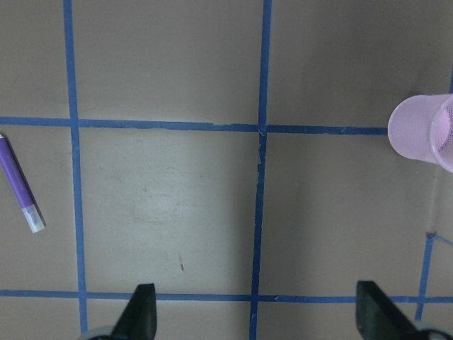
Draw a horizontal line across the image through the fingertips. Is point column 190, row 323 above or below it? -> Below
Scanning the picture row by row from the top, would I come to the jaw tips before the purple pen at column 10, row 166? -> No
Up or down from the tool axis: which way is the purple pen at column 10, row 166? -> Up
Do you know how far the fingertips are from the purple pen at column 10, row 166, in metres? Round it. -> Approx. 0.39 m
